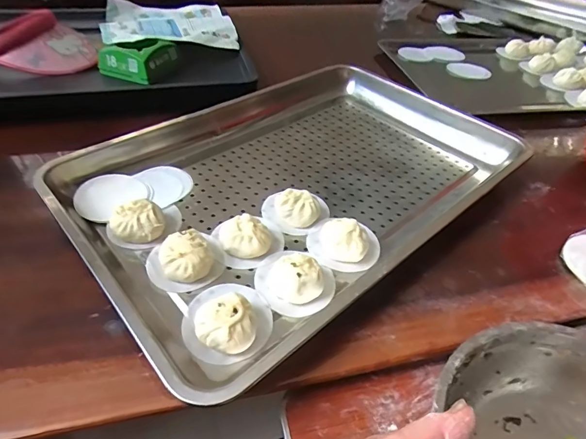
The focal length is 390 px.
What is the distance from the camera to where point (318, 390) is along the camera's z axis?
383 mm

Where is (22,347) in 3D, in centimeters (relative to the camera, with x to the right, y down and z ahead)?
(-25.0, 11.9, 35.9)

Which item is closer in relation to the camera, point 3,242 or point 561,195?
point 3,242

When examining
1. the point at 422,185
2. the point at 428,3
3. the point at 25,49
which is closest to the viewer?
the point at 422,185

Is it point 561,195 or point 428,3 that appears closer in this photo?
point 561,195

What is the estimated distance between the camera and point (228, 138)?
0.603 m

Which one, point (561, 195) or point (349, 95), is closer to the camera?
point (561, 195)

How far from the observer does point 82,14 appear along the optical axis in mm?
790

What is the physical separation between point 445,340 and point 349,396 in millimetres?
110

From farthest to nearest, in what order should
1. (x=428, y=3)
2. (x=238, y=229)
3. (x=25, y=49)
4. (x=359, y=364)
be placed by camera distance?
1. (x=428, y=3)
2. (x=25, y=49)
3. (x=238, y=229)
4. (x=359, y=364)

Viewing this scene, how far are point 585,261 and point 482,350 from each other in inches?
7.73

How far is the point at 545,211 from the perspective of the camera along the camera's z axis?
54.2cm

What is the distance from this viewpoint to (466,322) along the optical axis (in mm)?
401

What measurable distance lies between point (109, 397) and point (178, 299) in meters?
0.106

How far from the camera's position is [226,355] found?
35.7 cm

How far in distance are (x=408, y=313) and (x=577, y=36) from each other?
99.7cm

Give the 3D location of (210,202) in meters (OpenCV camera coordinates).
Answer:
(-0.108, -0.022, 0.506)

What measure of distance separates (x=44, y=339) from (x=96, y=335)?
0.158 ft

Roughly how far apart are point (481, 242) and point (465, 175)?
12.9cm

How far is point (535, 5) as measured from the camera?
1.446m

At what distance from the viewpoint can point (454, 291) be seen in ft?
1.408

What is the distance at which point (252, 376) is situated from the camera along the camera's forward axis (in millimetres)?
302

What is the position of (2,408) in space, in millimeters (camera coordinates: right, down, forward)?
(-238, 155, 318)
